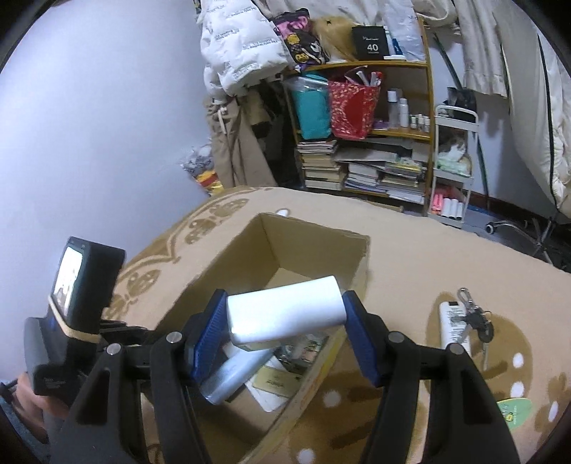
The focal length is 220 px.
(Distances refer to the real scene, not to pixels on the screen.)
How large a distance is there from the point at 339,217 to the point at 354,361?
0.916ft

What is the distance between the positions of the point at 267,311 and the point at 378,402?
18.9 centimetres

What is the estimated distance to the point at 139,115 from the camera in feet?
2.922

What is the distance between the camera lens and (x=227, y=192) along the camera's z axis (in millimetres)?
654

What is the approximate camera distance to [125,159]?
3.013ft

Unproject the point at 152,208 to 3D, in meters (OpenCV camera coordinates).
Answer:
(-0.772, -0.167, 1.132)

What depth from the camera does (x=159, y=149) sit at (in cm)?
105.3

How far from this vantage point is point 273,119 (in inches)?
44.81

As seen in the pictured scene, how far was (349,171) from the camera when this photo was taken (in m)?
1.063

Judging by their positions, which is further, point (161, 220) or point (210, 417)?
point (161, 220)

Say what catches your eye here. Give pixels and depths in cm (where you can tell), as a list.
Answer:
- white trolley [451, 171]: 69.0 cm
- white remote [451, 328]: 19.4 cm
- cluttered bookshelf [364, 143]
- white rounded block [286, 312]: 11.0 cm
- green oval disc [514, 410]

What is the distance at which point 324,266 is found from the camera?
281 mm

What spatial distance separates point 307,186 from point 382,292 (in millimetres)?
1016

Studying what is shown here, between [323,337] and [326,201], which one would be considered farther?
[326,201]

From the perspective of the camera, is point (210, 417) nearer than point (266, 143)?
Yes

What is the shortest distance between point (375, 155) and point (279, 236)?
2.911 feet

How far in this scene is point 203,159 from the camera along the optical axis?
1.166 metres

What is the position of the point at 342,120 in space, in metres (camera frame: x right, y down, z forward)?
(0.245, -0.488, 0.805)
